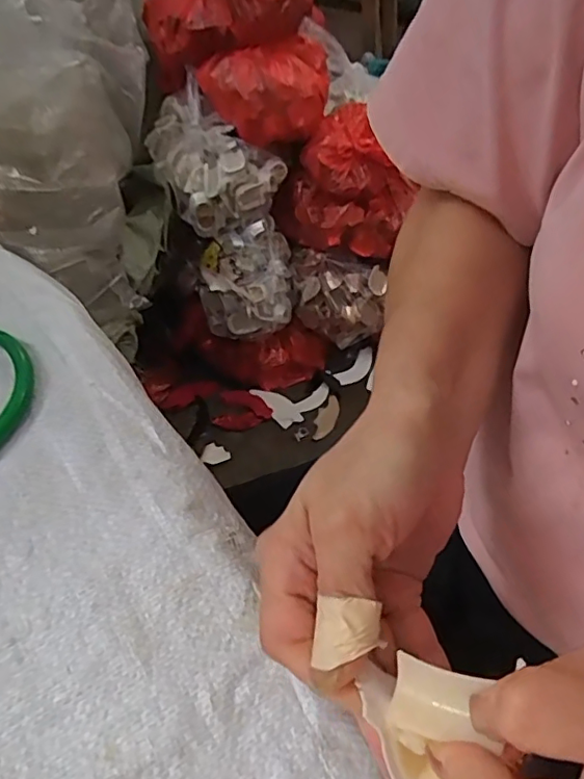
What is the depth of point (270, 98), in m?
0.93
